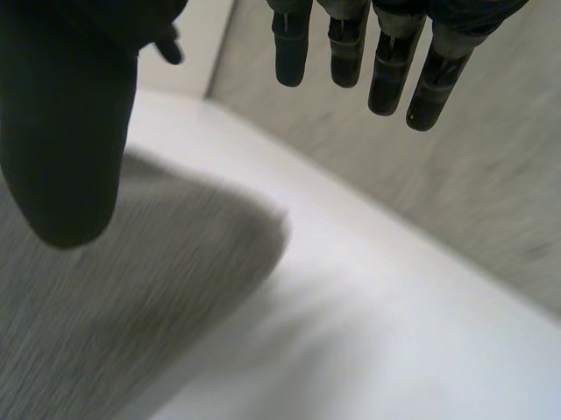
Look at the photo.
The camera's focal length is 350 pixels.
Taking pixel 534,101 as the reference, how far behind it is pixel 325,146 in depth?
=> 23.4 centimeters
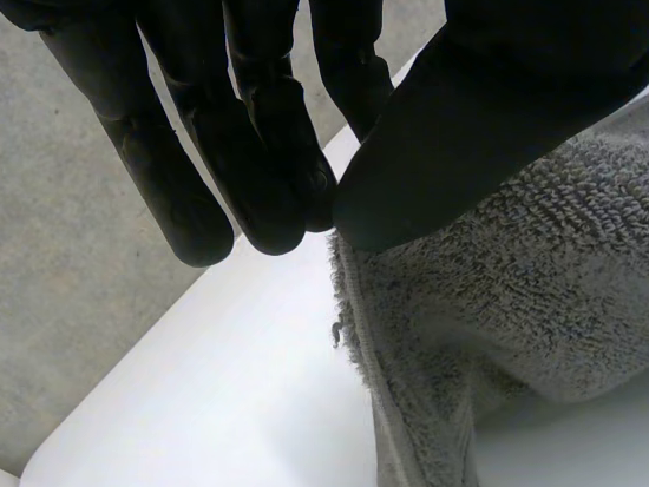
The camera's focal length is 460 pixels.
Taking pixel 168,446 as the reference, how far behind it is pixel 195,152 in depth?
=> 24.4 centimeters
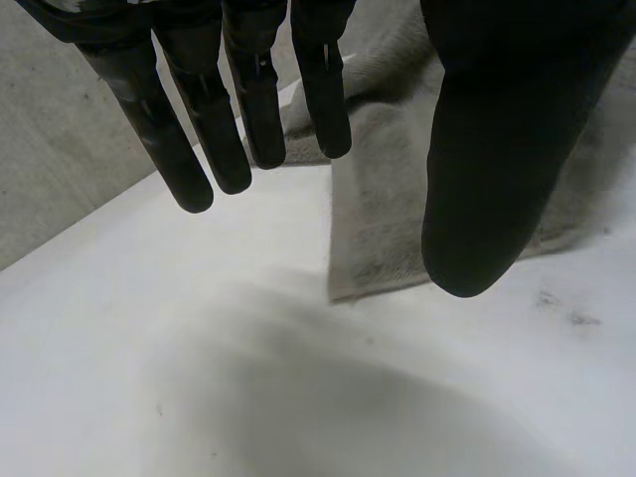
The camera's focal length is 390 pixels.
Taking pixel 2,104 as the reference, how far behind it is pixel 105,116 in depth?
=> 9.6 centimeters
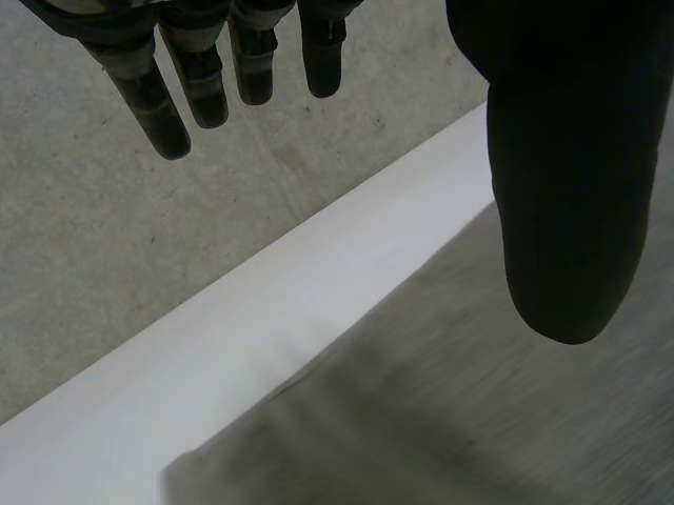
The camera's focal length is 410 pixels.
Taking pixel 19,130 as the reference, how far behind it is pixel 274,96 in depth?
=> 14.0 centimeters
